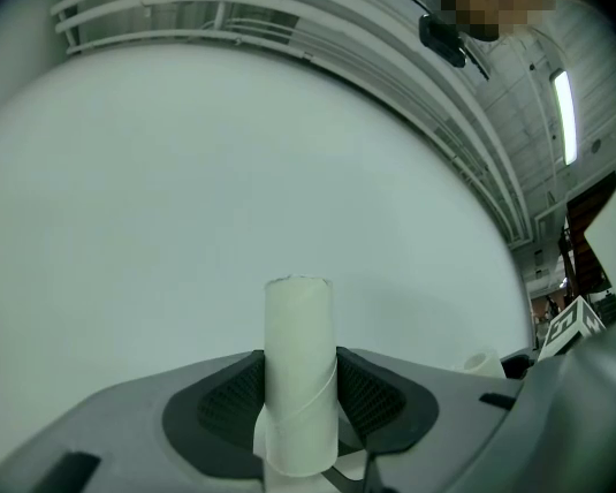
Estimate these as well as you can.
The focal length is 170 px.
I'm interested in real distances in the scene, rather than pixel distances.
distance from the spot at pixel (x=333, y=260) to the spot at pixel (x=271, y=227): 10.0 cm
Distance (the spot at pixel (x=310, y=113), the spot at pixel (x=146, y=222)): 51.8 cm
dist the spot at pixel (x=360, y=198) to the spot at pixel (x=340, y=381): 32.5 cm
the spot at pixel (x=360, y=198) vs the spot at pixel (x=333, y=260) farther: the spot at pixel (x=360, y=198)
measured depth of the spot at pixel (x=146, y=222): 16.4 cm
